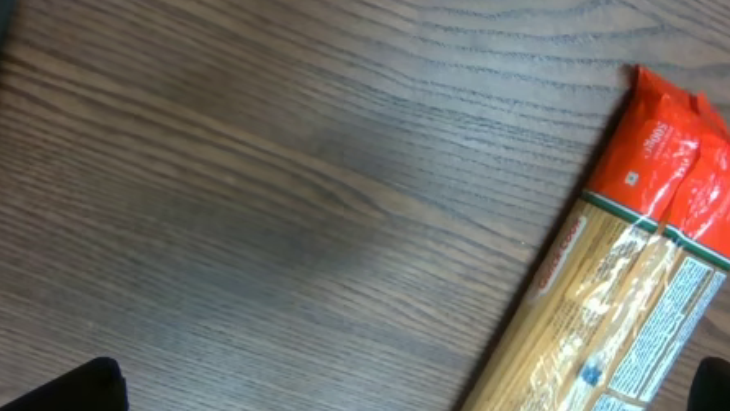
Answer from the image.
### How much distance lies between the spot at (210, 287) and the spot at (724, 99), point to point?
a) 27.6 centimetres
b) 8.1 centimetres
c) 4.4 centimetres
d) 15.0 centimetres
a) 27.6 centimetres

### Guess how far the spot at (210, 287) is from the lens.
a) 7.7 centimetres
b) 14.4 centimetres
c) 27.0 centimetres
c) 27.0 centimetres

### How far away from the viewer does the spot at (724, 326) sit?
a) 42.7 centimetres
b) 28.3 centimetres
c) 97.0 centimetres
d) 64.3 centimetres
b) 28.3 centimetres

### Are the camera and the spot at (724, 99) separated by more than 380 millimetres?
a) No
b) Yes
a) No

